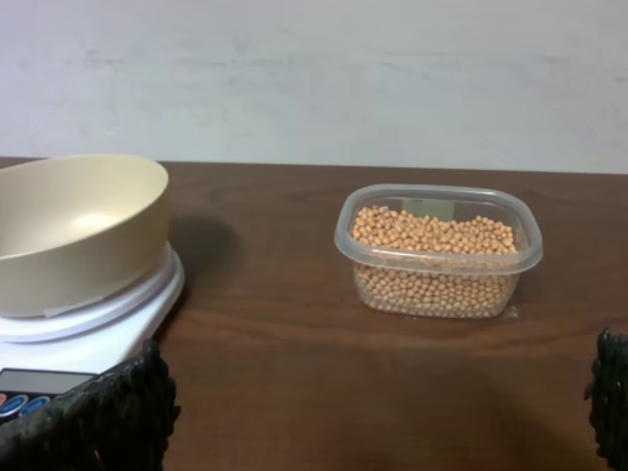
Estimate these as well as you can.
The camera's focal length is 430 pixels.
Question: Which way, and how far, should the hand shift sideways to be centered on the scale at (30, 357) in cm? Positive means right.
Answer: -23.2

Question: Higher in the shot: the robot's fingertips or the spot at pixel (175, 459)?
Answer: the robot's fingertips

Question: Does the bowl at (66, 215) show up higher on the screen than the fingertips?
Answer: yes

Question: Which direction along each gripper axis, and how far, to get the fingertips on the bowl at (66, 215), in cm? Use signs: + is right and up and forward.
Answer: -27.5, -6.9, 27.2

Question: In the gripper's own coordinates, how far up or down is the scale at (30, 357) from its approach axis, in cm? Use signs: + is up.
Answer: -12.2

